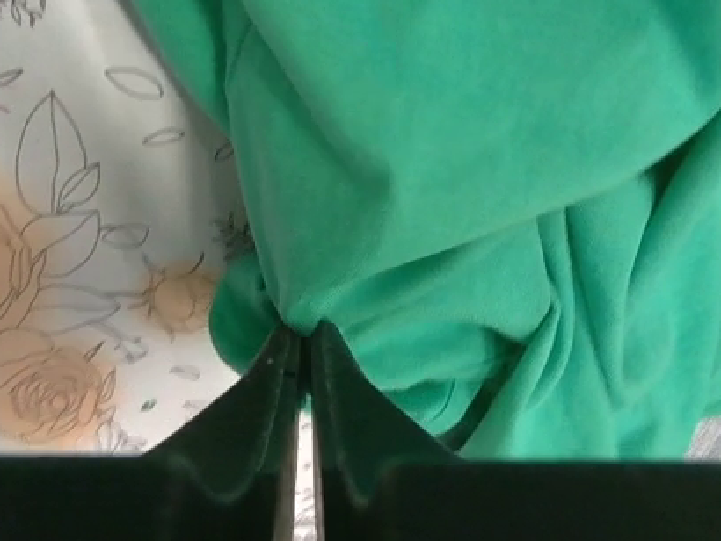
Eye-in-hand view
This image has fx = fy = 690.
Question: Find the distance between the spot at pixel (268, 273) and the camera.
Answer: 13.3 cm

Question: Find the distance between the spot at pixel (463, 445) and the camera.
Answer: 20.7 cm

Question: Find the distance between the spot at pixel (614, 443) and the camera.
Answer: 21.6 cm

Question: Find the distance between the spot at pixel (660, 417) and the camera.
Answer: 25.6 cm

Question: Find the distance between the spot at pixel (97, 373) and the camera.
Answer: 16.4 cm

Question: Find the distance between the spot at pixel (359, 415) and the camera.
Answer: 9.5 cm

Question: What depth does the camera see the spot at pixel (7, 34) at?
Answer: 12.1 cm

